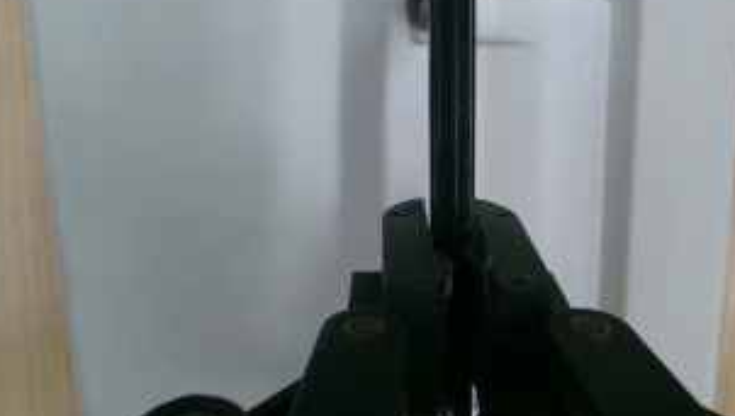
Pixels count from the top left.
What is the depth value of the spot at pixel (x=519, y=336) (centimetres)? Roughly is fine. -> about 8 cm
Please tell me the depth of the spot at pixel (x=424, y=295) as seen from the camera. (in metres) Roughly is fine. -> about 0.08 m
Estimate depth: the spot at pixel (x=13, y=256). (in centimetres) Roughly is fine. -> about 26 cm
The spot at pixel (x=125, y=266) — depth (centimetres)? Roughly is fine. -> about 26 cm
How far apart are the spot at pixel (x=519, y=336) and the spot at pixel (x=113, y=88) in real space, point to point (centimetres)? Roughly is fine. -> about 23 cm
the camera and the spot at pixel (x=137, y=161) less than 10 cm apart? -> no
